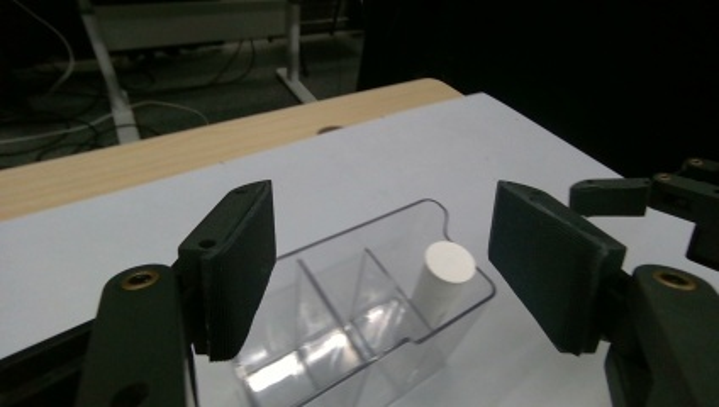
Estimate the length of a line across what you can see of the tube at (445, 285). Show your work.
Real size ≈ 2.1 cm
Opposite edges: (423, 272), (459, 294)
Size in pixels = √((459 − 423)² + (294 − 272)²) = 42 px
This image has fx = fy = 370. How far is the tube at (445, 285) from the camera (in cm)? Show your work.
Depth = focal length × real size / size in pixels = 370 × 2.1 / 42 = 18.5 cm
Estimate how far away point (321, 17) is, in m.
2.173
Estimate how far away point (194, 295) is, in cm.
7.4
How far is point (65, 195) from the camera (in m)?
0.334
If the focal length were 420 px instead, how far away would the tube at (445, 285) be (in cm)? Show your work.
Depth = focal length × real size / size in pixels = 420 × 2.1 / 42 = 21.0 cm
